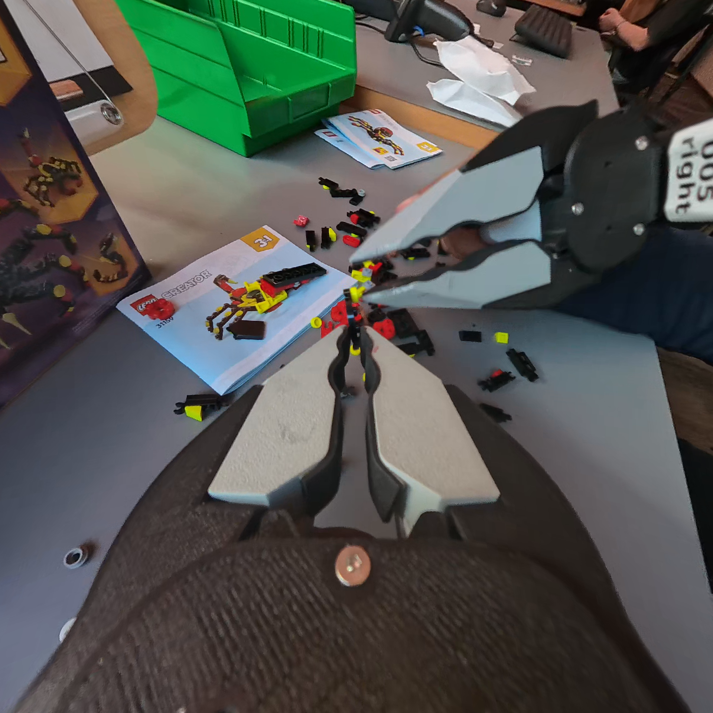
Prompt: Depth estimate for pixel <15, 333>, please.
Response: roughly 14.9 cm

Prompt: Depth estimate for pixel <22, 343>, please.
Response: roughly 15.3 cm

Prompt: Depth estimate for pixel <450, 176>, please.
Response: roughly 14.0 cm

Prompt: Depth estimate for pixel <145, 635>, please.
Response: roughly 4.3 cm

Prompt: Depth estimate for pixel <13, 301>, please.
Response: roughly 14.3 cm

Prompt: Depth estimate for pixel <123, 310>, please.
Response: roughly 19.7 cm

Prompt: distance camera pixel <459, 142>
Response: roughly 43.5 cm

